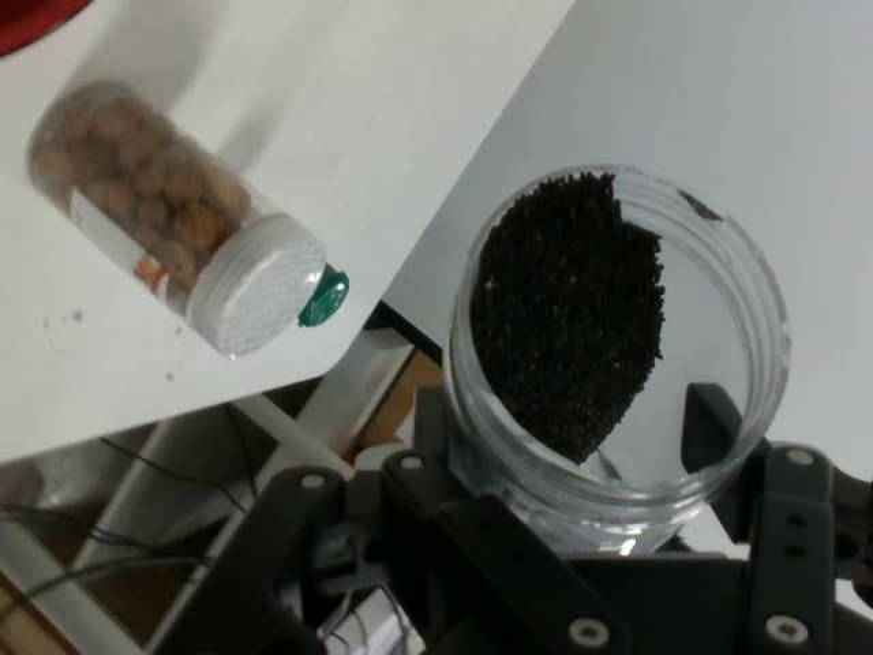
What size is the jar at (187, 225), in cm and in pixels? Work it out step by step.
Actual size ≈ 13.5 cm
Endpoints: (51, 108), (294, 317)
Apparent size = sqrt((294 - 51)^2 + (317 - 108)^2) = 321 px
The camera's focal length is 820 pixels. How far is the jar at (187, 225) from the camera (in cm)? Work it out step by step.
Distance = focal length * actual size / apparent size = 820 * 13.5 / 321 = 34.5 cm
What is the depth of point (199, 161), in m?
0.355
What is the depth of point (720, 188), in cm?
82.4
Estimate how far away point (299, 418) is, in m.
1.281
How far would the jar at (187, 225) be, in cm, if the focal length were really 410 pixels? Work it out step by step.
Distance = focal length * actual size / apparent size = 410 * 13.5 / 321 = 17.2 cm
